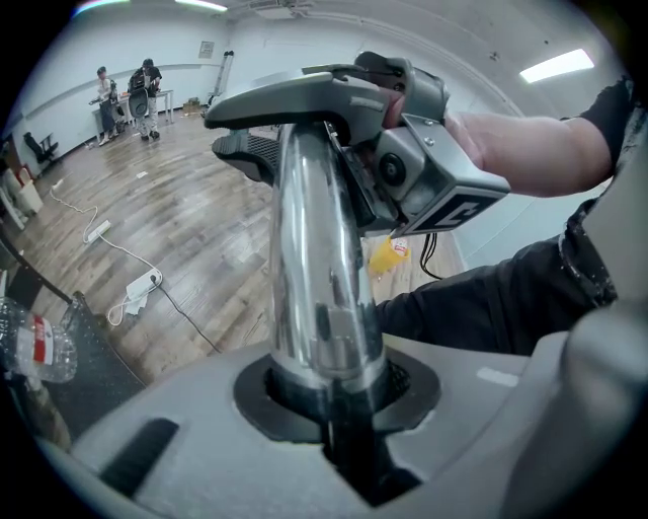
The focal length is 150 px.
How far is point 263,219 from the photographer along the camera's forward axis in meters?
1.099

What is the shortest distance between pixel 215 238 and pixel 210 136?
7.350ft

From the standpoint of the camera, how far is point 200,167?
1.184 m

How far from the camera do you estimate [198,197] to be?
978mm

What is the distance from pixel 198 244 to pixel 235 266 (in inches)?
11.56

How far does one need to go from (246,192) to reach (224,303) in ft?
3.252

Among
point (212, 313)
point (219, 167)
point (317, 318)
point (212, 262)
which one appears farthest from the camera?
point (219, 167)

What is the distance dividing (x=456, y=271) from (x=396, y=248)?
1.739m

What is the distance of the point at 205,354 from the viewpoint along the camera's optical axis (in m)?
0.512

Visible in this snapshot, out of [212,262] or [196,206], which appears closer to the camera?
[212,262]

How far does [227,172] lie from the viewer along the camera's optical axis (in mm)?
1275

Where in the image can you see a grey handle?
[304,96]

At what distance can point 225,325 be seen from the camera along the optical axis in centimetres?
62.4

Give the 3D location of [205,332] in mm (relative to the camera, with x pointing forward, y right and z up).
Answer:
(565, -581, -355)

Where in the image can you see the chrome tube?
[318, 284]

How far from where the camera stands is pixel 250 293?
0.766m

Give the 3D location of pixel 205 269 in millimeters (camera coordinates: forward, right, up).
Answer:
(729, -696, -64)

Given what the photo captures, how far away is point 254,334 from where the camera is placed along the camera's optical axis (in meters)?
0.661

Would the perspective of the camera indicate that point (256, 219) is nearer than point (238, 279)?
No
